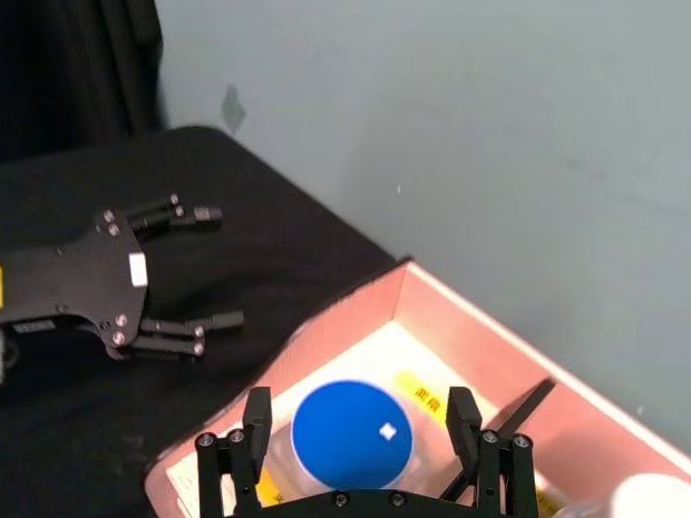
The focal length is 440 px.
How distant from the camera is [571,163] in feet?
1.08

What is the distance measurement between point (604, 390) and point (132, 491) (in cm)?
38.3

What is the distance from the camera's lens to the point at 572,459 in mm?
242

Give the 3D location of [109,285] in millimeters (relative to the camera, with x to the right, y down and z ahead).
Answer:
(-134, 15, 246)

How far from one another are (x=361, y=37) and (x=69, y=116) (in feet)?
2.06

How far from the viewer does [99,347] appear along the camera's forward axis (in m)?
0.37

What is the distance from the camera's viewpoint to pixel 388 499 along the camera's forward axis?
0.345ft

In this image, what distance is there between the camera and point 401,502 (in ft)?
0.35

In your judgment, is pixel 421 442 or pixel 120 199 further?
pixel 120 199

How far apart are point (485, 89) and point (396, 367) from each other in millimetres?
235

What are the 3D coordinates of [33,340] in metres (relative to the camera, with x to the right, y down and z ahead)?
(-0.269, 0.070, 0.371)

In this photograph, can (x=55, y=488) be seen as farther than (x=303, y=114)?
No

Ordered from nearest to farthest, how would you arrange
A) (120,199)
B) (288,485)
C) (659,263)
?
(288,485)
(659,263)
(120,199)

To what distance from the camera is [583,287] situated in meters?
0.36

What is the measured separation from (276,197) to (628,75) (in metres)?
0.41

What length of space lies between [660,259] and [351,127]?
0.32 metres

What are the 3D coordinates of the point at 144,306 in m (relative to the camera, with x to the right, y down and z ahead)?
(-0.116, 0.028, 0.249)

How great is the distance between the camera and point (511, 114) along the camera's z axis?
0.35 metres

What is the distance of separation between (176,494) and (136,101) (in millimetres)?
743

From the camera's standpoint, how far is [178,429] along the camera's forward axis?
0.32 metres

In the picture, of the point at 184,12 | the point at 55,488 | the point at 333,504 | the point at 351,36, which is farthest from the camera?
the point at 184,12

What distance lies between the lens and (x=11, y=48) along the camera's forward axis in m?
0.70
